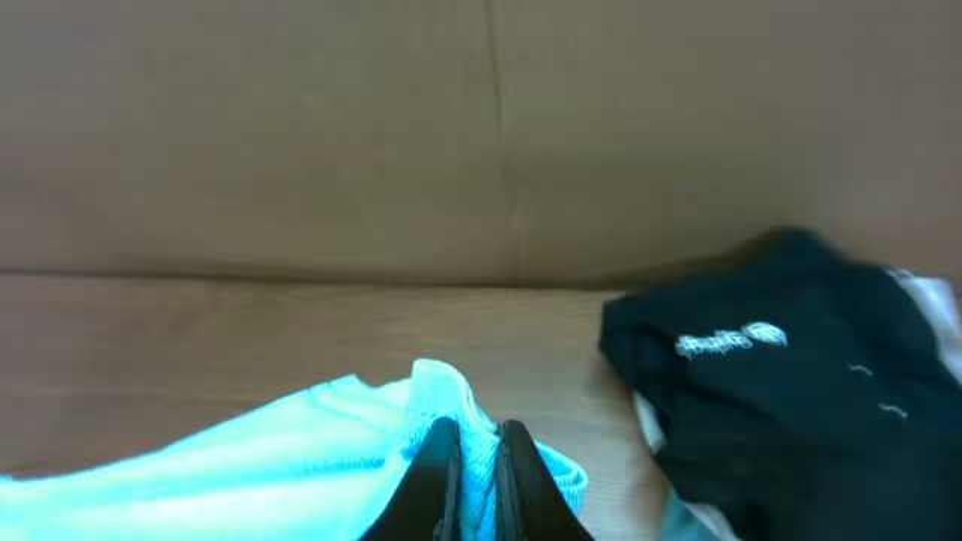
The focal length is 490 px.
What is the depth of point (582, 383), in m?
0.510
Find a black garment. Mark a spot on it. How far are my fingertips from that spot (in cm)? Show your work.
Where the fingertips would meet: at (475, 447), depth ≈ 9.5 cm
Black garment: at (789, 406), depth ≈ 32.3 cm
Forward = object depth - fingertip depth = 32.3 - 9.5 = 22.8 cm
Right of the fingertips ≈ 20.9 cm
Down from the fingertips ≈ 5.7 cm
Total distance = √(forward² + right² + down²) = √(22.8² + 20.9² + 5.7²) = 31.5 cm
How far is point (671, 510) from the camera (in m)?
0.406
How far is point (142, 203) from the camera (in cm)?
52.9
